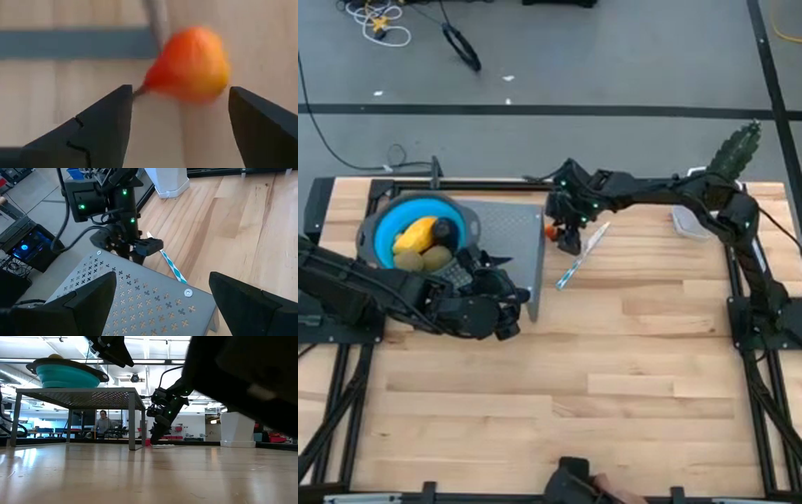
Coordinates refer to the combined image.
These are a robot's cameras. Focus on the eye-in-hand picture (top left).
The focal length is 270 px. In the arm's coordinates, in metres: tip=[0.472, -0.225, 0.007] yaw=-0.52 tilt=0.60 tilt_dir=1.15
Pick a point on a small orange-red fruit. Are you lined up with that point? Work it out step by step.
Small orange-red fruit: at (188, 63)
Spot straight below the gripper: (186, 95)
Error right in the image ≈ 0.001 m
Error up in the image ≈ 0.013 m
Image right, in the arm's axes = (cos(yaw), sin(yaw)) = (cos(-0.52), sin(-0.52)) = (0.868, -0.497)
Image up, in the arm's axes = (-sin(yaw), cos(yaw)) = (0.497, 0.868)
Move = error right × image right + error up × image up = 0.001 × (0.868, -0.497) + 0.013 × (0.497, 0.868) = (0.007, 0.011) m
Target = tip + move = (0.472, -0.225) + (0.007, 0.011) = (0.479, -0.214) m
Length of the move = √(0.007² + 0.011²) = 0.013 m
Lined up (within 0.02 m)? 0.013 < 0.02, so yes
